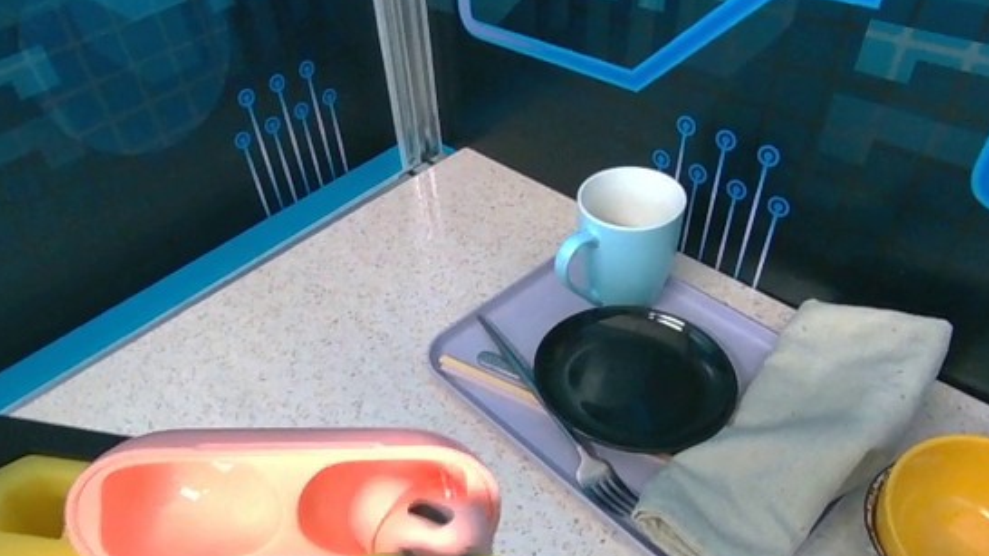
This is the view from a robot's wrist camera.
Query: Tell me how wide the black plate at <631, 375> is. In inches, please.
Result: 5.8 in.
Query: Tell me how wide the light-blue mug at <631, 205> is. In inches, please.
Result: 3.3 in.
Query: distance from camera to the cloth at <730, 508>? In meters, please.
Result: 0.447 m.
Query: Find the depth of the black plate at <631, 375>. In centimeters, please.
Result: 54.7 cm.
